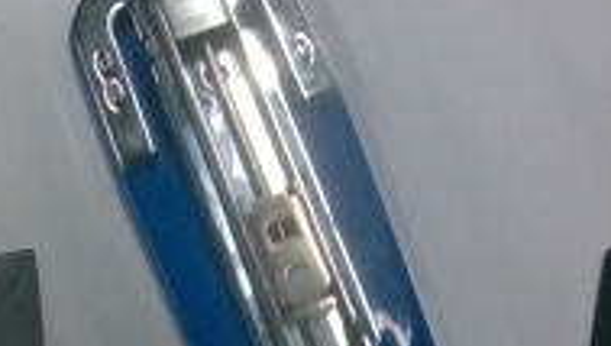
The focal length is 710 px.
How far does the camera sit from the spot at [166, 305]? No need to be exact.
About 0.16 m.

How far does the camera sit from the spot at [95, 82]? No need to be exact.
About 0.16 m.

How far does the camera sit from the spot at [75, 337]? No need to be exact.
About 0.16 m.

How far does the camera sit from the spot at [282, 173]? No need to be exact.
About 0.14 m.

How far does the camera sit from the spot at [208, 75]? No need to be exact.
About 0.15 m.

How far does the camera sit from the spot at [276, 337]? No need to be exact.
About 0.13 m.

